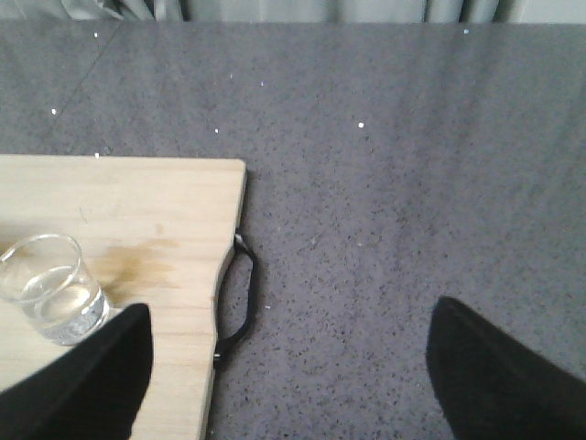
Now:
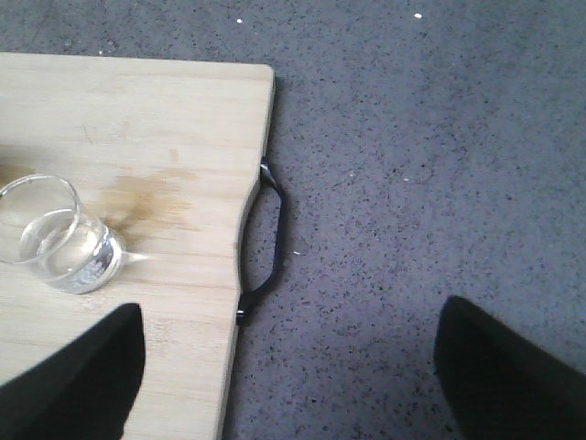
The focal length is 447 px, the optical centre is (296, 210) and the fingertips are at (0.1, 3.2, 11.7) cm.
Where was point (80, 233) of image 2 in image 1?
[73, 291]
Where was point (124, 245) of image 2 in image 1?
[112, 302]
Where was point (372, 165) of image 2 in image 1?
[330, 234]
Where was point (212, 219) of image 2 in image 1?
[192, 278]
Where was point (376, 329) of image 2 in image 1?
[340, 368]
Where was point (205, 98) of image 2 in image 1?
[187, 185]
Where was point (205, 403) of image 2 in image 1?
[184, 436]
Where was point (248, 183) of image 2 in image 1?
[224, 248]
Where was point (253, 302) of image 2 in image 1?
[228, 347]
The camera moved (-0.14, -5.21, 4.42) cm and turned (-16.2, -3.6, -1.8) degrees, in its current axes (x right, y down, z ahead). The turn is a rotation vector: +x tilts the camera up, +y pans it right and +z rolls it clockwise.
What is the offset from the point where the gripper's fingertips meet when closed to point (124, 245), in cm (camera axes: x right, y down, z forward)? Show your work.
Same point in image 1: (112, 302)
Lens distortion: small
Corrected for the turn = (112, 302) rotated by (16.2, 3.6, 1.8) degrees = (146, 168)
Shift in y = 168 - 245 = -77 px
Pixels from centre = 168 - 210 = -42 px
Depth = (focal length · move down - pixels from centre · move ahead) / shift = (447 · (-5.21) - (-42) · 4.42) / (-77) = (-2328.87 - (-185.64)) / (-77) = -2143.23 / (-77) = 27.8 cm
Right of the camera = (x - centre x) · depth / focal length = (124 - 296) · 27.8 / 447 = -10.7 cm
Down from the camera = (y - centre y) · depth / focal length = (245 - 210) · 27.8 / 447 = 2.2 cm
Offset = (right, down, depth) - fingertips = (-10.7, 2.2, 27.8) - (0.1, 3.2, 11.7) = (-10.8, -1.0, 16.1) cm
Between the fingers? no
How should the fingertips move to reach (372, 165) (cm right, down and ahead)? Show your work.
Same point in image 1: (330, 234)
Lens distortion: small
Corrected for the turn = (330, 234) rotated by (16.2, 3.6, 1.8) degrees = (361, 107)
Shift in y = 107 - 165 = -58 px
Pixels from centre = 107 - 210 = -103 px
Depth = (focal length · move down - pixels from centre · move ahead) / shift = (447 · (-5.21) - (-103) · 4.42) / (-58) = (-2328.87 - (-455.26)) / (-58) = -1873.61 / (-58) = 32.3 cm
Right of the camera = (x - centre x) · depth / focal length = (372 - 296) · 32.3 / 447 = 5.5 cm
Down from the camera = (y - centre y) · depth / focal length = (165 - 210) · 32.3 / 447 = -3.3 cm
Offset = (right, down, depth) - fingertips = (5.5, -3.3, 32.3) - (0.1, 3.2, 11.7) = (5.4, -6.5, 20.6) cm
Between the fingers? no
